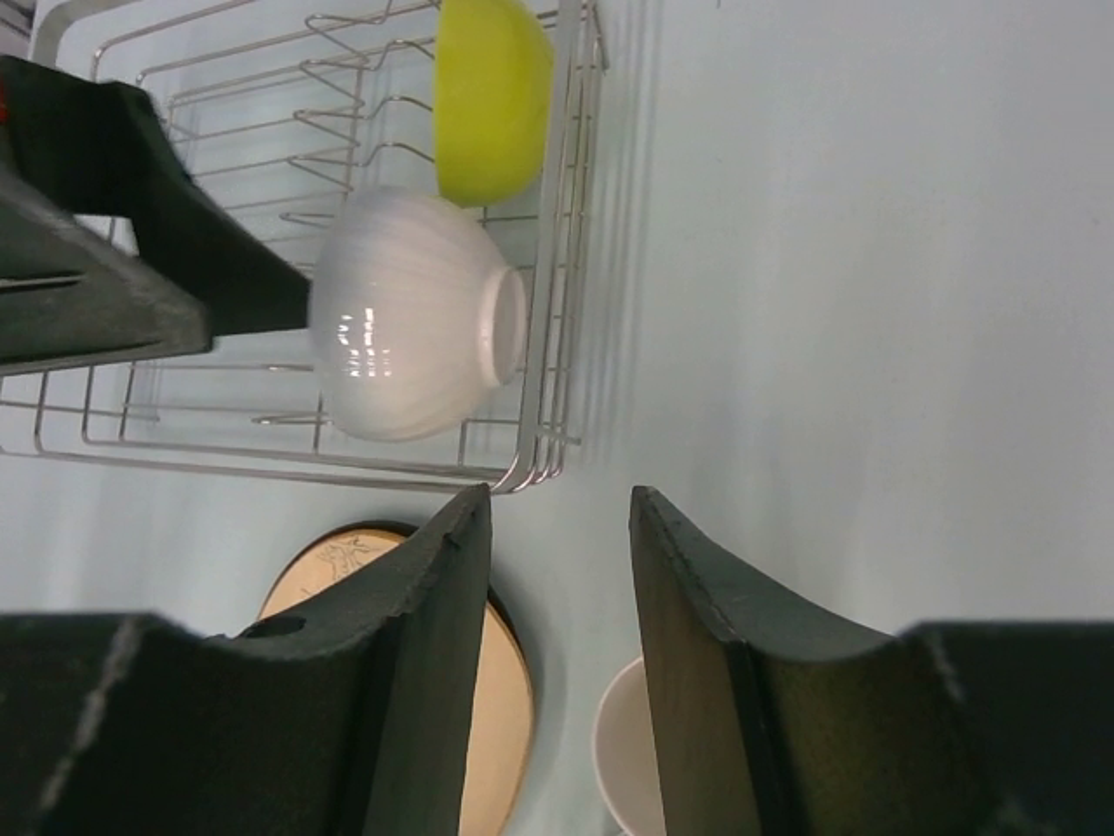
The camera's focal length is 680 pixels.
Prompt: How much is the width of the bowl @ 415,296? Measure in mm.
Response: 91 mm.

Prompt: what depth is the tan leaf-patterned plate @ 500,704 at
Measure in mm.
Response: 361 mm.

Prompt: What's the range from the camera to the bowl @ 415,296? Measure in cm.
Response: 25.9 cm.

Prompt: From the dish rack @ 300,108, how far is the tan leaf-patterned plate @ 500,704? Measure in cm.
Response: 44.4 cm.

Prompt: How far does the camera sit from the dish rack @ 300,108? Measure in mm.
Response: 507 mm.

